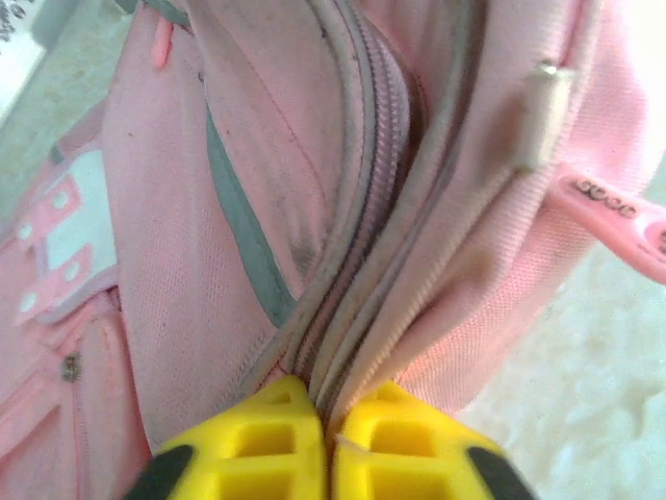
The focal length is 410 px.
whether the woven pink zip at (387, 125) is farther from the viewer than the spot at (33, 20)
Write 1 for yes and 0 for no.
0
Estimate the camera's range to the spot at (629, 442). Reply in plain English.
Seen from the camera, the spot at (629, 442) lies at a depth of 0.178 metres.
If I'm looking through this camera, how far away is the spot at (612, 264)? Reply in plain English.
Relative to the camera, the spot at (612, 264) sits at a depth of 0.205 metres.
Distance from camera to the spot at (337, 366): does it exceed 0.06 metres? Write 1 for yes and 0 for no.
1
